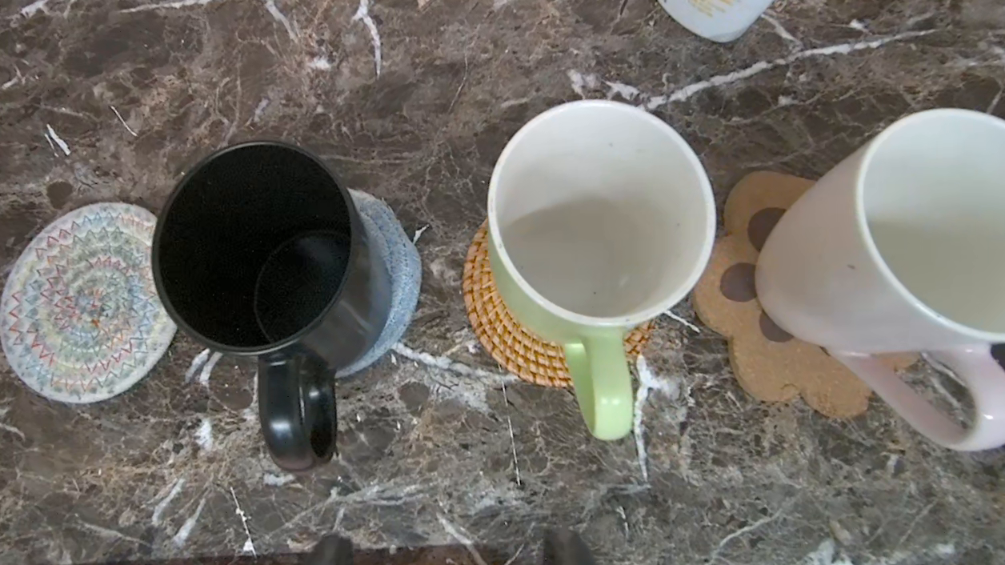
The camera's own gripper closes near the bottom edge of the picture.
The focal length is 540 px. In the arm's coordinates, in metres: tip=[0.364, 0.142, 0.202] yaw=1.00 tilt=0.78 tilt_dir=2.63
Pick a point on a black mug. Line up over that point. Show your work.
Black mug: at (254, 252)
Going straight down, the gripper lands at: (471, 487)
Gap right in the image ≈ -0.112 m
Gap up in the image ≈ 0.108 m
Image right, in the arm's axes = (cos(yaw), sin(yaw)) = (cos(1.00), sin(1.00)) = (0.540, 0.841)
Image up, in the arm's axes = (-sin(yaw), cos(yaw)) = (-0.841, 0.540)
Move = gap right × image right + gap up × image up = -0.112 × (0.540, 0.841) + 0.108 × (-0.841, 0.540) = (-0.151, -0.036) m
Target = tip + move = (0.364, 0.142) + (-0.151, -0.036) = (0.213, 0.106) m
Distance to move = √((-0.151)² + (-0.036)²) = 0.155 m
Lined up before the move (within 0.02 m)? 0.155 ≥ 0.02, so no
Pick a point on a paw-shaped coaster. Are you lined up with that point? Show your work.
Paw-shaped coaster: at (737, 277)
Going straight down, the gripper lands at: (471, 487)
Gap right in the image ≈ 0.146 m
Gap up in the image ≈ 0.101 m
Image right, in the arm's axes = (cos(yaw), sin(yaw)) = (cos(1.00), sin(1.00)) = (0.540, 0.841)
Image up, in the arm's axes = (-sin(yaw), cos(yaw)) = (-0.841, 0.540)
Move = gap right × image right + gap up × image up = 0.146 × (0.540, 0.841) + 0.101 × (-0.841, 0.540) = (-0.006, 0.177) m
Target = tip + move = (0.364, 0.142) + (-0.006, 0.177) = (0.358, 0.319) m
Distance to move = √((-0.006)² + 0.177²) = 0.177 m
Lined up (within 0.02 m)? 0.177 ≥ 0.02, so no
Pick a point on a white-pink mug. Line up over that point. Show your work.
White-pink mug: at (930, 226)
Going straight down, the gripper lands at: (471, 487)
Gap right in the image ≈ 0.208 m
Gap up in the image ≈ 0.106 m
Image right, in the arm's axes = (cos(yaw), sin(yaw)) = (cos(1.00), sin(1.00)) = (0.540, 0.841)
Image up, in the arm's axes = (-sin(yaw), cos(yaw)) = (-0.841, 0.540)
Move = gap right × image right + gap up × image up = 0.208 × (0.540, 0.841) + 0.106 × (-0.841, 0.540) = (0.023, 0.232) m
Target = tip + move = (0.364, 0.142) + (0.023, 0.232) = (0.387, 0.374) m
Distance to move = √(0.023² + 0.232²) = 0.233 m
Lined up before the move (within 0.02 m)? 0.233 ≥ 0.02, so no
